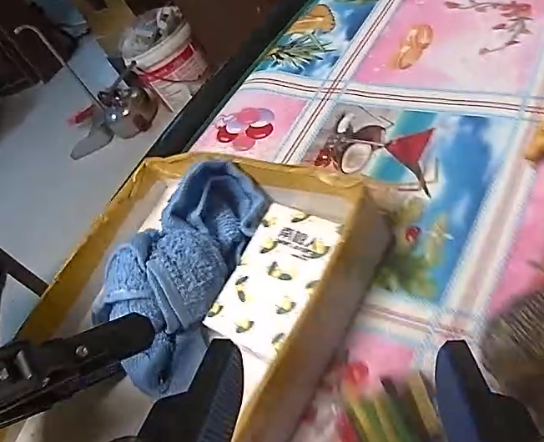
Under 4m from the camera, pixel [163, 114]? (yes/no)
yes

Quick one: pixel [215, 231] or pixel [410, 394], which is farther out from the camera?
pixel [215, 231]

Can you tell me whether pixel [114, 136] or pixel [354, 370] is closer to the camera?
pixel [354, 370]

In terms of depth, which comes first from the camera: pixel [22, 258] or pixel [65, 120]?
pixel [22, 258]

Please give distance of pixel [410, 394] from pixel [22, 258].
around 2.1m

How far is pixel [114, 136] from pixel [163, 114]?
around 0.3m

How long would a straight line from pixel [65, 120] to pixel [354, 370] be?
around 2.8m

